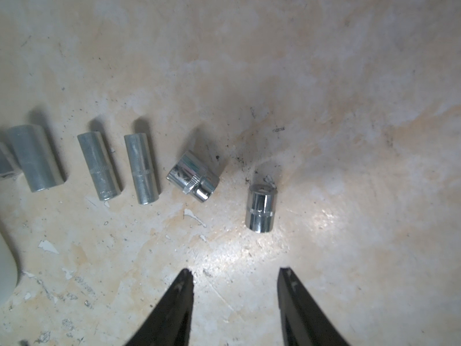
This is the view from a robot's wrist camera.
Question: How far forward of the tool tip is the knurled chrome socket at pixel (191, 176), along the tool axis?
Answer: 4.7 centimetres

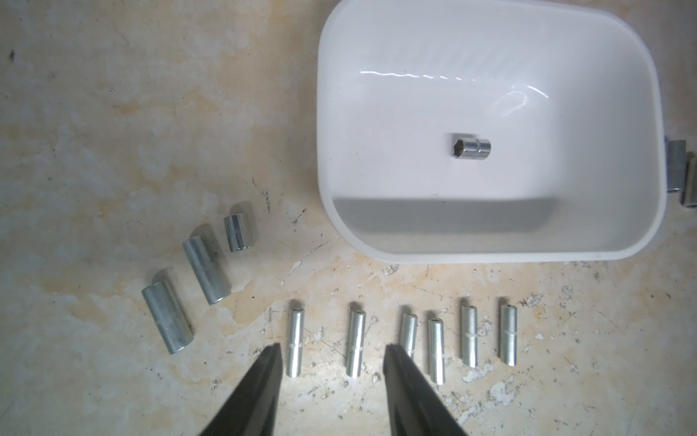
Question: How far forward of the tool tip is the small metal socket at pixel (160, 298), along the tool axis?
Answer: 6.9 centimetres

